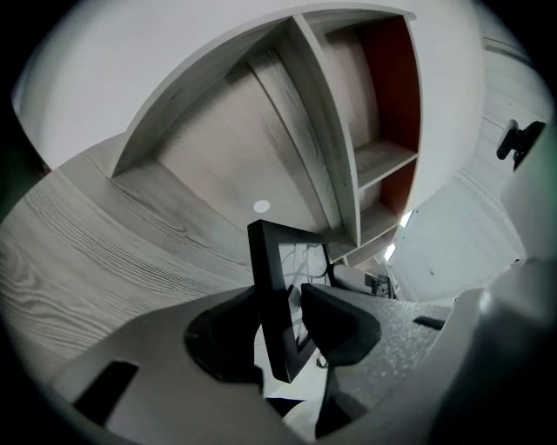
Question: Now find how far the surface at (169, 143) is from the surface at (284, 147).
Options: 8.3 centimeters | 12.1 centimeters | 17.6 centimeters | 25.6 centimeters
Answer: 25.6 centimeters

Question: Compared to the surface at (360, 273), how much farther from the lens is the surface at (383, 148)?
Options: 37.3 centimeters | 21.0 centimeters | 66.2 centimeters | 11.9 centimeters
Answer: 11.9 centimeters

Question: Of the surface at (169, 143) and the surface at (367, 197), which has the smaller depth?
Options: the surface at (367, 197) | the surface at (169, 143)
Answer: the surface at (169, 143)

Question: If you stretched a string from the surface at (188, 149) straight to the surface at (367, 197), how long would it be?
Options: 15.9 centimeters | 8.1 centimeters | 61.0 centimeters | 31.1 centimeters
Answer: 61.0 centimeters

